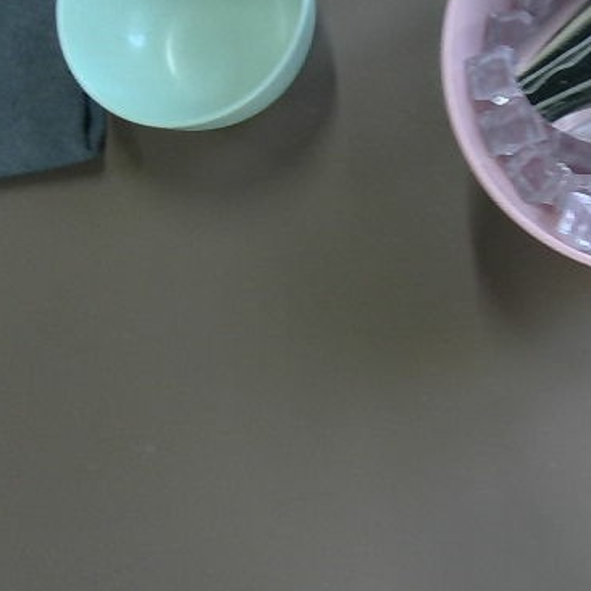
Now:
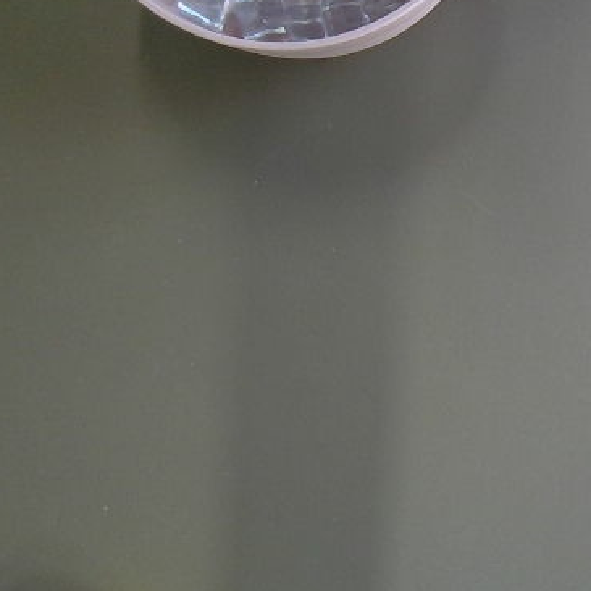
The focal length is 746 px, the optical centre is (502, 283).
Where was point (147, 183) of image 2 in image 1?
[402, 361]
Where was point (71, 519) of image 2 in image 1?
out of view
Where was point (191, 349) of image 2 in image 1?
[466, 524]
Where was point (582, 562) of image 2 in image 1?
out of view
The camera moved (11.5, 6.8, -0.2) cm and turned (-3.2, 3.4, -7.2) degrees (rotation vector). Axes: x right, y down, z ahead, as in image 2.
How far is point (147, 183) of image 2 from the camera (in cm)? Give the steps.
In image 1: (402, 361)
Lens distortion: small
Corrected for the turn = (402, 361) rotated by (3.2, -3.4, 7.2) degrees = (351, 304)
Shift in x = 351 − 147 = 204 px
Pixels from centre = 351 − 502 = -151 px
Depth = (focal length × move right − pixels from centre × move ahead) / shift = (746 × 11.5 − (-151) × (-0.2)) / 204 = (8579 − 30.2) / 204 = 8548.8 / 204 = 41.9 cm
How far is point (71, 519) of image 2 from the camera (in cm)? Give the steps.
In image 1: out of view, so can't triangulate
Depth by eye ≈ 42.0 cm
